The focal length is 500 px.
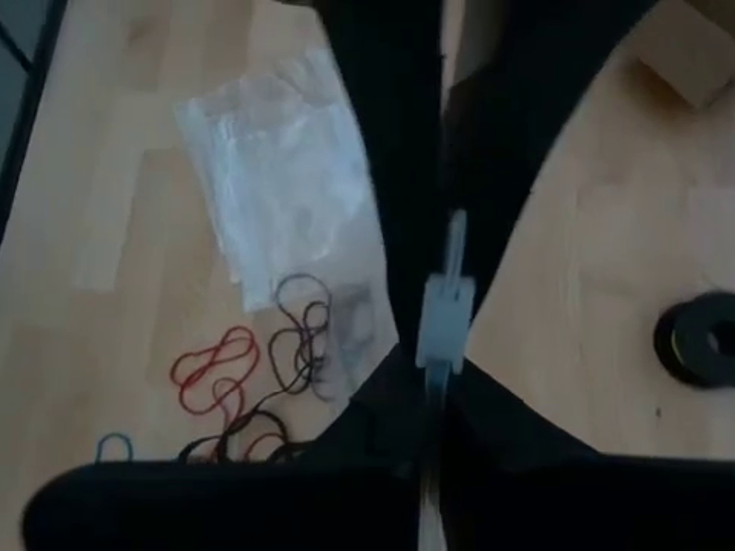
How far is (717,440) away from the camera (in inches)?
13.75

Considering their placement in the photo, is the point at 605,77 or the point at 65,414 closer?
the point at 65,414

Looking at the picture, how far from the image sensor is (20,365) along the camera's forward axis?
1.348 ft

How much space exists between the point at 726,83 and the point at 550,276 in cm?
18.6

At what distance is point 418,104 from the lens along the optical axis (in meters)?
0.071

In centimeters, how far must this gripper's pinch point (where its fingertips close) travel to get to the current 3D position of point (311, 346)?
29.1

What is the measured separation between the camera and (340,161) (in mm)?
431

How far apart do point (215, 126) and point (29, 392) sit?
27.5 cm

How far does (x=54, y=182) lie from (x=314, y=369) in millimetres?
302

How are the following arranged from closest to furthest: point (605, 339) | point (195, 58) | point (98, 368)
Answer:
point (605, 339)
point (98, 368)
point (195, 58)

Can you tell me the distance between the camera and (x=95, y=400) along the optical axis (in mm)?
397

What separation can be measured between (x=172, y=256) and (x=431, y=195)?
390mm

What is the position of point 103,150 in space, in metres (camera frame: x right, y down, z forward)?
(-0.246, -0.116, 0.459)

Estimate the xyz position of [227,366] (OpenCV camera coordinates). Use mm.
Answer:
(-112, 73, 395)

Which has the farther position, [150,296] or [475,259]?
[150,296]

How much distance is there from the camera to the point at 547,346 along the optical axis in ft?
1.238

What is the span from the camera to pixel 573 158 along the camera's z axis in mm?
416

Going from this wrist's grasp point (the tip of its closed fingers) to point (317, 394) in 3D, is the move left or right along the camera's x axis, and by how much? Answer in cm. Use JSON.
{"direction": "left", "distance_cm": 4.9}

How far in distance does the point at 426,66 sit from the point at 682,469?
2.24 inches

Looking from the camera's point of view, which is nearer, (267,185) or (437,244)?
(437,244)

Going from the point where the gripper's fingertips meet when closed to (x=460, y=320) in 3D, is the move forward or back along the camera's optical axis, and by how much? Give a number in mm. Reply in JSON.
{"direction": "back", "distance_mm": 30}

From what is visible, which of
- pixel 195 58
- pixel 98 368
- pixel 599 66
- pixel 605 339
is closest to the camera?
pixel 599 66

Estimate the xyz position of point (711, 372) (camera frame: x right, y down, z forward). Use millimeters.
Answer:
(233, 66, 332)

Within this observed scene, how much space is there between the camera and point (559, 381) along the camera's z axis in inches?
14.56

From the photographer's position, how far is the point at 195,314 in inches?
16.08

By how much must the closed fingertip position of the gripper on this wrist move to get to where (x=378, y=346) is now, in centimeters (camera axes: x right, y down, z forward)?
(-0.2, 3.7, 27.9)

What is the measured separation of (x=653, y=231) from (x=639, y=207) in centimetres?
2.3
